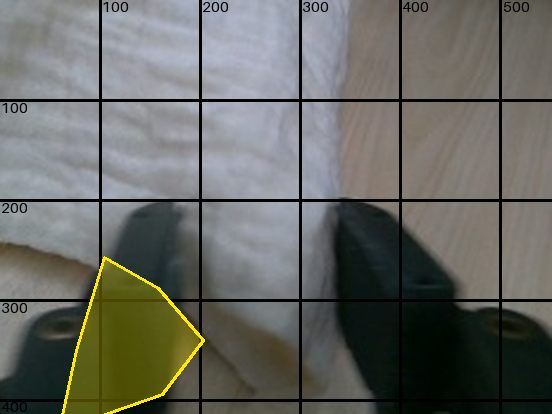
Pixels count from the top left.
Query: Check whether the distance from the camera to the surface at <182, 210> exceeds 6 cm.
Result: Yes.
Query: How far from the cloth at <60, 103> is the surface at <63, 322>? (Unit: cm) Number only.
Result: 6.2
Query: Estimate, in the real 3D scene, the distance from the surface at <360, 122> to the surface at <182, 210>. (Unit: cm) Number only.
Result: 10.0
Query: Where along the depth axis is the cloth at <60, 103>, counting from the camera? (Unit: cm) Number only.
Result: 11.0
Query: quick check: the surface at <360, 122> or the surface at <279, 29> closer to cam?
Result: surface at <279, 29>
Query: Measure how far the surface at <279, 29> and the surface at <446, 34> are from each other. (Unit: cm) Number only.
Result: 11.9
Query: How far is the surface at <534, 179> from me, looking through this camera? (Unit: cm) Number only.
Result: 19.0
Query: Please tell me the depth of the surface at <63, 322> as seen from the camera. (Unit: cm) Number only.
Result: 6.5
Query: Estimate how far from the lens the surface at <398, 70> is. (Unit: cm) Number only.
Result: 20.2
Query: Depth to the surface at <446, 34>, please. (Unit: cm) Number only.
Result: 22.4
